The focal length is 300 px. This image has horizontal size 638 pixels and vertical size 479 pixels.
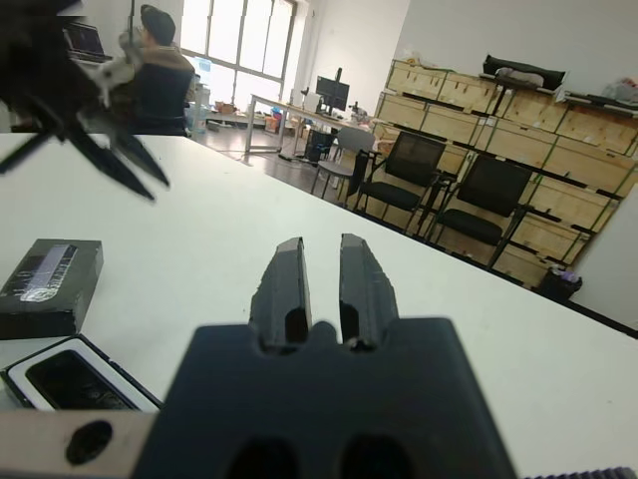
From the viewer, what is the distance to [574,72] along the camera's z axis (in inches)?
85.97

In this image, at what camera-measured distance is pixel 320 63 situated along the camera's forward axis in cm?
419.8

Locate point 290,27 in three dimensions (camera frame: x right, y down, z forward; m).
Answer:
(-0.591, -3.449, 4.444)

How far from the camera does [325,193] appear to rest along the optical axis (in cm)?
300.3

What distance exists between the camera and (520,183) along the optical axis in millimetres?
2233

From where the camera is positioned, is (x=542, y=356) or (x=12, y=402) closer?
(x=12, y=402)

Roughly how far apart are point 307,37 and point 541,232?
406.9 centimetres

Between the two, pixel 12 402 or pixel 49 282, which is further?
pixel 49 282

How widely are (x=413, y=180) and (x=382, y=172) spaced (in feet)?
1.118

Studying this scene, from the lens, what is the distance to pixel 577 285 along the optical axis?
6.787 feet

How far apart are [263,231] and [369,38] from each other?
4.250m

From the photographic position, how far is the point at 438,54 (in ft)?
8.855

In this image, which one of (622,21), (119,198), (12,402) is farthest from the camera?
(622,21)

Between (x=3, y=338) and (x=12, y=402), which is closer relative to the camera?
(x=12, y=402)

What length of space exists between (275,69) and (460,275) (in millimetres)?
5200

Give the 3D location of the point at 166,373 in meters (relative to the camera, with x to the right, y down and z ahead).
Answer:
(-0.125, 0.091, 0.227)

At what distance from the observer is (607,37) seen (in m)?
2.036

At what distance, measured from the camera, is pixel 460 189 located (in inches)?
97.65

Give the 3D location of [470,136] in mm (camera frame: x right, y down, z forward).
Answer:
(1267, -1079, 2667)

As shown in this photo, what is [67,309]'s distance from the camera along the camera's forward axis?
0.223m

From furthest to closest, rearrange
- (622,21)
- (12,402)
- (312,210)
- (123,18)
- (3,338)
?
(123,18) → (622,21) → (312,210) → (3,338) → (12,402)

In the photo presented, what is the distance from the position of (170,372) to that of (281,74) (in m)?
5.424

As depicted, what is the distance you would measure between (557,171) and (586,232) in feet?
1.643
